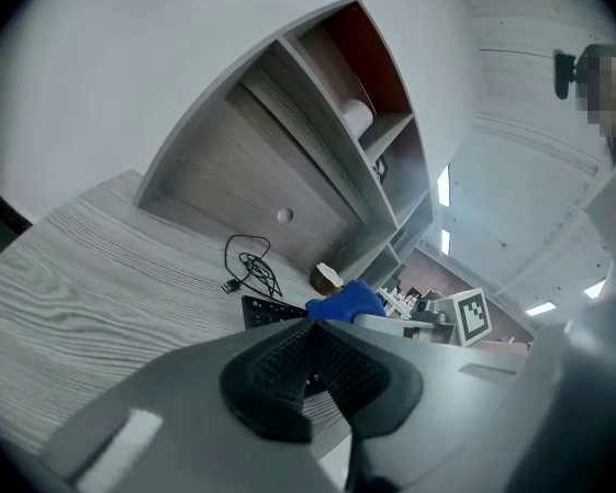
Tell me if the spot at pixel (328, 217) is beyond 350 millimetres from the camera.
yes

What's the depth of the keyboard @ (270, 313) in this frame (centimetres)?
20.5 centimetres

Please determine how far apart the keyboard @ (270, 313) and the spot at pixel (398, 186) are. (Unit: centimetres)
68.5 centimetres

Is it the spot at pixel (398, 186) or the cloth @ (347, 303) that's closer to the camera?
the cloth @ (347, 303)

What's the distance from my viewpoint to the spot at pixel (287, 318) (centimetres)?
22.2 centimetres

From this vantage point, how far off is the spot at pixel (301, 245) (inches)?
22.5 inches

